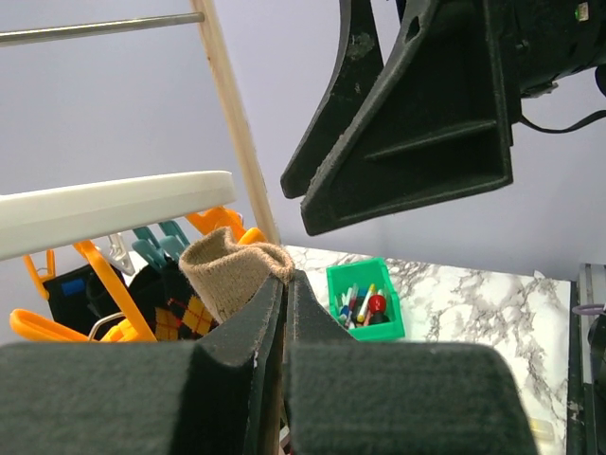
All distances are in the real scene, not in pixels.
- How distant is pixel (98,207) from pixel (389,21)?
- Just about 68.4 cm.
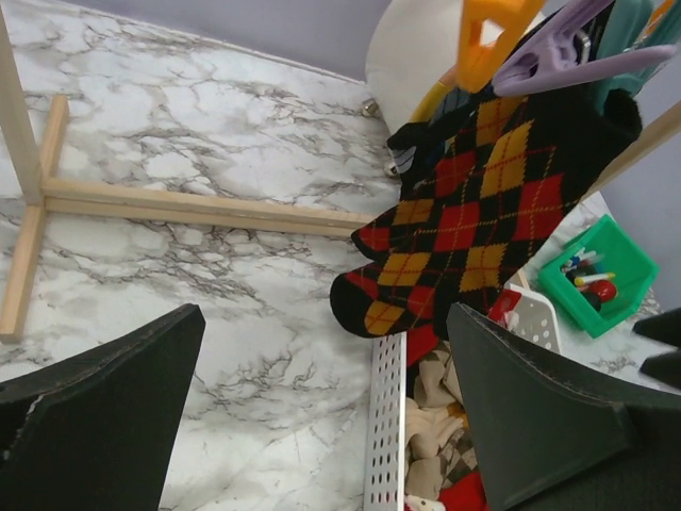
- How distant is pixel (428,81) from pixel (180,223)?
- Just about 34.5 cm.
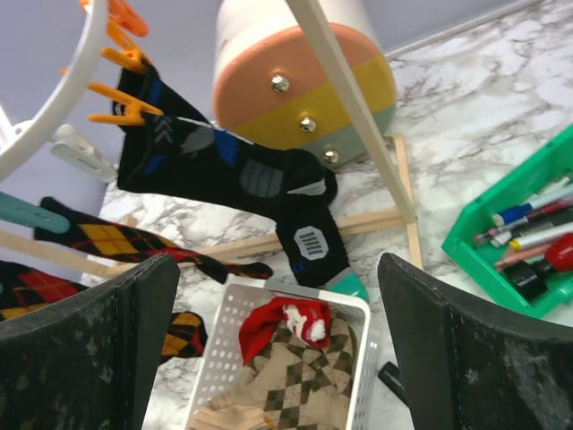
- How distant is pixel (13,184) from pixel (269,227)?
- Just about 61.3 cm.
